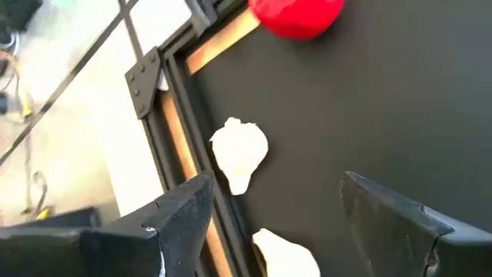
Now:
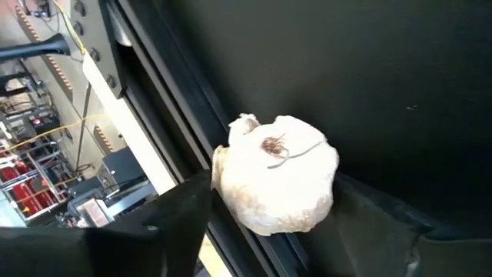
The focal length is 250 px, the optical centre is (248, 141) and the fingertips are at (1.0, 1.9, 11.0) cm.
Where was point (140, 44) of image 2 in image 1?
[175, 90]
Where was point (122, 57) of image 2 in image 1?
[155, 96]
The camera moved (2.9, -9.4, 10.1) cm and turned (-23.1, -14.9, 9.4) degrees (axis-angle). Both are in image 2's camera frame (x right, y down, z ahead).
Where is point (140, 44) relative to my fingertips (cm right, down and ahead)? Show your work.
In image 1: (175, 90)
Lens distortion: small
With the camera's turn undone = (175, 90) rotated by (23.1, 14.9, -9.4) degrees = (219, -16)
Shift in x = 219 - 140 = 79 px
Pixels from centre = 219 - 248 = -29 px
Depth = (focal length * move right - pixels from centre * move ahead) / shift = (250 * 2.9 - (-29) * 10.1) / 79 = (725 - (-292.9)) / 79 = 1017.9 / 79 = 12.9 cm
Right of the camera = (x - centre x) * depth / focal length = (140 - 248) * 12.9 / 250 = -5.6 cm
Down from the camera = (y - centre y) * depth / focal length = (44 - 141) * 12.9 / 250 = -5.0 cm
Offset = (right, down, depth) - fingertips = (-5.6, -5.0, 12.9) - (1.0, 1.9, 11.0) = (-6.6, -6.9, 1.9) cm
Would the fingertips close on that exact spot? no
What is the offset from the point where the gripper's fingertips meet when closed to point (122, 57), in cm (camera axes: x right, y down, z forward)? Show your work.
In image 1: (155, 96)
Lens distortion: small
With the camera's turn undone = (155, 96) rotated by (23.1, 14.9, -9.4) degrees = (201, -2)
Shift in x = 201 - 122 = 79 px
Pixels from centre = 201 - 248 = -47 px
Depth = (focal length * move right - pixels from centre * move ahead) / shift = (250 * 2.9 - (-47) * 10.1) / 79 = (725 - (-474.7)) / 79 = 1199.7 / 79 = 15.2 cm
Right of the camera = (x - centre x) * depth / focal length = (122 - 248) * 15.2 / 250 = -7.7 cm
Down from the camera = (y - centre y) * depth / focal length = (57 - 141) * 15.2 / 250 = -5.1 cm
Offset = (right, down, depth) - fingertips = (-7.7, -5.1, 15.2) - (1.0, 1.9, 11.0) = (-8.7, -7.0, 4.2) cm
Would the fingertips close on that exact spot? no
